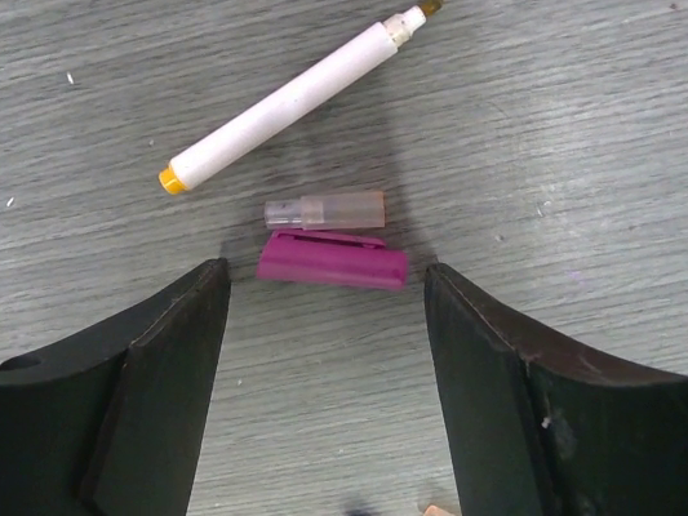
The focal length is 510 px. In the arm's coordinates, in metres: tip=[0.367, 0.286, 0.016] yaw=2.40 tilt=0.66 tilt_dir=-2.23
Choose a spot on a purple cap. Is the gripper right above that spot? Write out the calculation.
Purple cap: at (311, 257)
Where the gripper would land: (325, 272)
Gap right in the picture ≈ -0.003 m
Gap up in the picture ≈ 0.007 m
Picture right, in the arm's axes = (cos(yaw), sin(yaw)) = (cos(2.40), sin(2.40)) = (-0.737, 0.675)
Picture up, in the arm's axes = (-sin(yaw), cos(yaw)) = (-0.675, -0.737)
Move = gap right × picture right + gap up × picture up = -0.003 × (-0.737, 0.675) + 0.007 × (-0.675, -0.737) = (-0.003, -0.007) m
Target = tip + move = (0.367, 0.286) + (-0.003, -0.007) = (0.364, 0.279) m
Length of the move = √((-0.003)² + (-0.007)²) = 0.008 m
Lined up (within 0.02 m)? 0.008 < 0.02, so yes
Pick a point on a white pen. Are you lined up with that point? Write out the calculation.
White pen: at (378, 44)
Where the gripper would land: (325, 272)
Gap right in the picture ≈ 0.015 m
Gap up in the picture ≈ 0.064 m
Picture right, in the arm's axes = (cos(yaw), sin(yaw)) = (cos(2.40), sin(2.40)) = (-0.737, 0.675)
Picture up, in the arm's axes = (-sin(yaw), cos(yaw)) = (-0.675, -0.737)
Move = gap right × picture right + gap up × picture up = 0.015 × (-0.737, 0.675) + 0.064 × (-0.675, -0.737) = (-0.054, -0.037) m
Target = tip + move = (0.367, 0.286) + (-0.054, -0.037) = (0.313, 0.249) m
Length of the move = √((-0.054)² + (-0.037)²) = 0.065 m
Lined up (within 0.02 m)? 0.065 ≥ 0.02, so no
